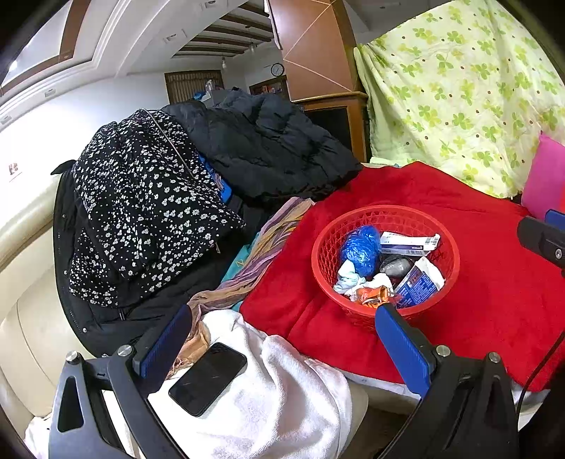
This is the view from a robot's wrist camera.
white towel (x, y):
(282, 395)
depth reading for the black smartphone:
11.5 inches.
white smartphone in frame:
No.
